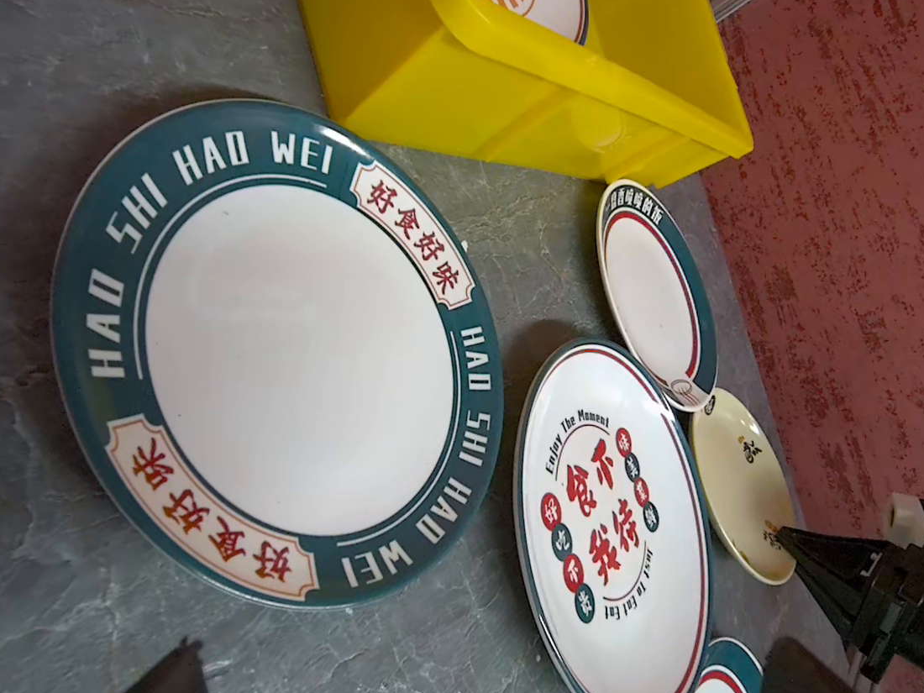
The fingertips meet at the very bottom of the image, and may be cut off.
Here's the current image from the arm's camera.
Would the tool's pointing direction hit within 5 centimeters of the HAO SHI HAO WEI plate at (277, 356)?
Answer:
No.
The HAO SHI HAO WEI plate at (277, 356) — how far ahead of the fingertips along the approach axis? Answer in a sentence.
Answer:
The forward distance from the fingertips along the gripper's pointing direction to the HAO SHI HAO WEI plate at (277, 356) is 13 centimeters.
